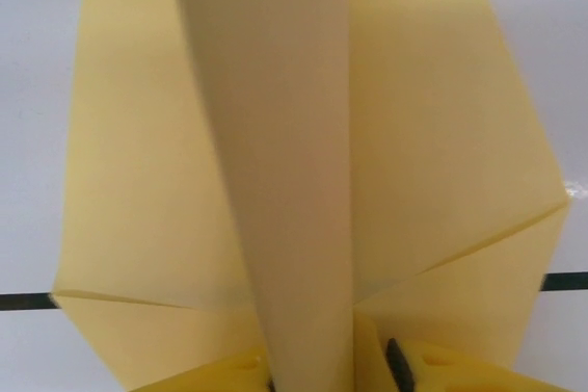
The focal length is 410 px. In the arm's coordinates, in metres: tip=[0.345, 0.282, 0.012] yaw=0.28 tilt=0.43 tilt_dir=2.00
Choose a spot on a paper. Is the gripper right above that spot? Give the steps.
Paper: pixel (177, 112)
Going straight down, the gripper lands at: (341, 361)
Error right in the picture ≈ -0.034 m
Error up in the picture ≈ 0.057 m
Picture right, in the arm's axes = (cos(yaw), sin(yaw)) = (cos(0.28), sin(0.28)) = (0.961, 0.276)
Picture up, in the arm's axes = (-sin(yaw), cos(yaw)) = (-0.276, 0.961)
Move = error right × picture right + error up × picture up = -0.034 × (0.961, 0.276) + 0.057 × (-0.276, 0.961) = (-0.048, 0.045) m
Goal = tip + move = (0.345, 0.282) + (-0.048, 0.045) = (0.297, 0.327) m
Length of the move = √((-0.048)² + 0.045²) = 0.066 m
Lined up (within 0.02 m)? 0.066 ≥ 0.02, so no
